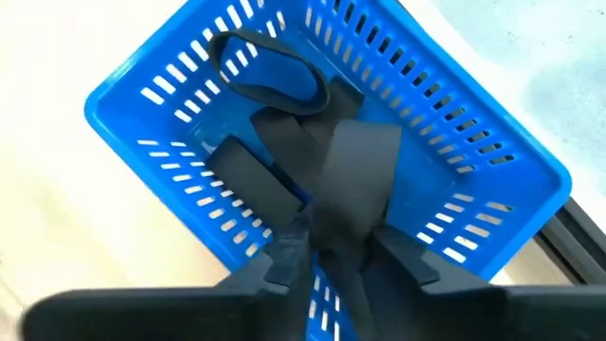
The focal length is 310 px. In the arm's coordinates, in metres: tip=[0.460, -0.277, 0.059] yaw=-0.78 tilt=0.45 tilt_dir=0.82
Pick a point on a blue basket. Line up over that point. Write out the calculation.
Blue basket: pixel (483, 186)
Where the gripper would land: (338, 222)
Error right in the picture ≈ 0.070 m
Error up in the picture ≈ 0.014 m
Picture right, in the arm's axes = (cos(yaw), sin(yaw)) = (cos(-0.78), sin(-0.78)) = (0.711, -0.703)
Picture up, in the arm's axes = (-sin(yaw), cos(yaw)) = (0.703, 0.711)
Move = error right * picture right + error up * picture up = 0.070 * (0.711, -0.703) + 0.014 * (0.703, 0.711) = (0.060, -0.039) m
Target = tip + move = (0.460, -0.277) + (0.060, -0.039) = (0.520, -0.316) m
Distance to move = sqrt(0.060^2 + (-0.039)^2) = 0.072 m
Already lined up (within 0.02 m)? 0.072 >= 0.02, so no
